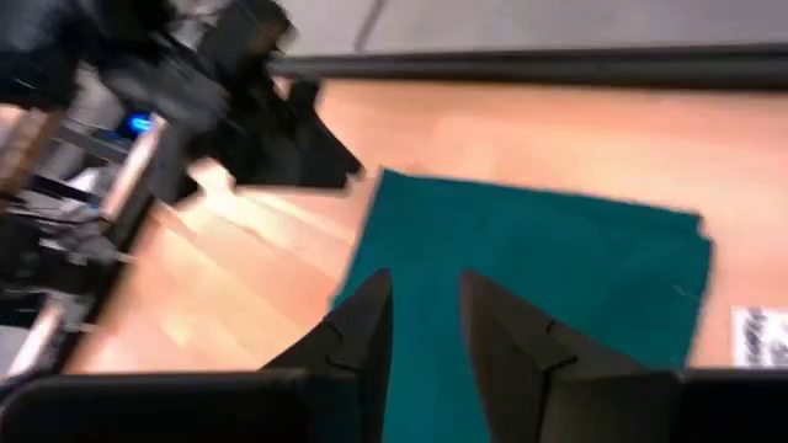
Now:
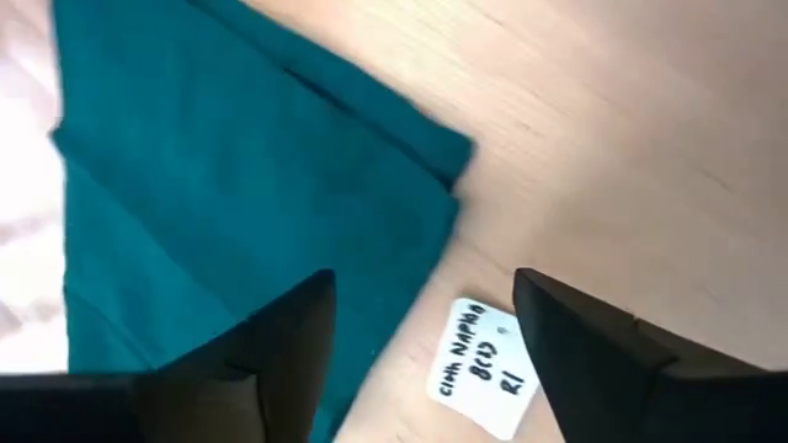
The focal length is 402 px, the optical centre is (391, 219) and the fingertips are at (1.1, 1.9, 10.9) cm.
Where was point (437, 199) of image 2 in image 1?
[691, 243]
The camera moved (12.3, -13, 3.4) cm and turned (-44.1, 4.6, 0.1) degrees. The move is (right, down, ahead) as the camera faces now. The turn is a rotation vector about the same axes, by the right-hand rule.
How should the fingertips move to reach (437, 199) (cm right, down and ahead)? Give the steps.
In image 1: (691, 243)
Lens distortion: small
Corrected for the turn = (691, 243) rotated by (44.1, -4.6, -0.1) degrees = (723, -116)
Shift in y = -116 - 199 = -315 px
Pixels from centre = -116 - 219 = -335 px
Depth = (focal length · move down - pixels from centre · move ahead) / shift = (402 · (-13) - (-335) · 3.4) / (-315) = (-5226 - (-1139)) / (-315) = -4087 / (-315) = 13.0 cm
Right of the camera = (x - centre x) · depth / focal length = (437 - 391) · 13.0 / 402 = 1.5 cm
Down from the camera = (y - centre y) · depth / focal length = (199 - 219) · 13.0 / 402 = -0.6 cm
Offset = (right, down, depth) - fingertips = (1.5, -0.6, 13.0) - (1.1, 1.9, 10.9) = (0.4, -2.5, 2.1) cm
Between the fingers? no
